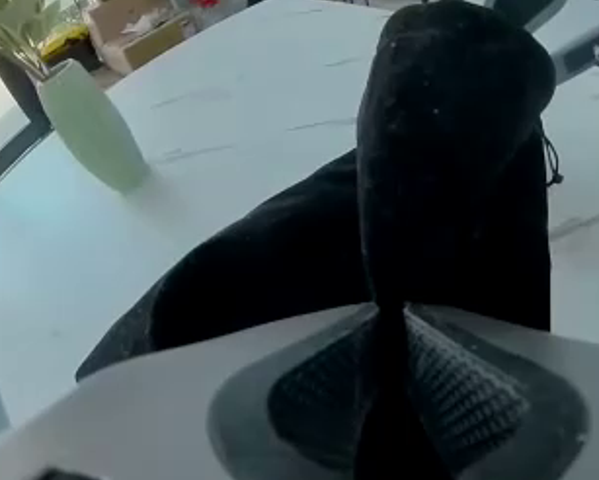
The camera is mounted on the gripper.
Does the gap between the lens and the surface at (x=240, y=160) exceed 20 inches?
no

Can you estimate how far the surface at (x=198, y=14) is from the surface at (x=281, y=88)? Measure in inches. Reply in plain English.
Between the surface at (x=281, y=88) and the surface at (x=198, y=14), the distance is 69.7 inches.

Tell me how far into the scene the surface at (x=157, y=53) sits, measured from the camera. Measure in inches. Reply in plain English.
Seen from the camera, the surface at (x=157, y=53) lies at a depth of 58.6 inches.

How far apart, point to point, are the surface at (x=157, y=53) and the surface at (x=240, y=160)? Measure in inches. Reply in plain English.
The vector from the surface at (x=157, y=53) to the surface at (x=240, y=160) has a length of 68.1 inches.

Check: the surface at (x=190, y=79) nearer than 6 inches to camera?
no

